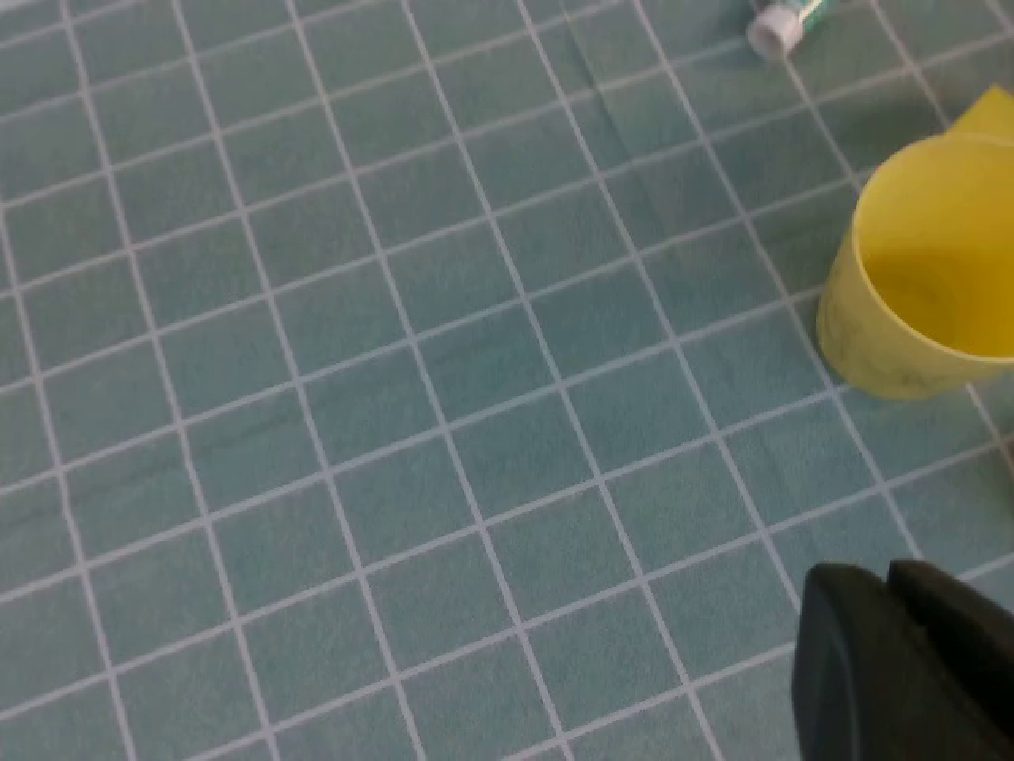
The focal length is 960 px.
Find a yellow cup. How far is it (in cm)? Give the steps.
Location: (916, 302)
Opposite edges: (915, 143), (915, 397)
Span in the image = 397 − 143 = 254 px
Actual span ≈ 9.1 cm
Distance = focal length × actual span ÷ span in the image = 960 × 9.1 ÷ 254 = 34.4 cm
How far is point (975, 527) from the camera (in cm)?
35.5
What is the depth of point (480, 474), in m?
0.370
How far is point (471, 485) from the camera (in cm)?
36.9
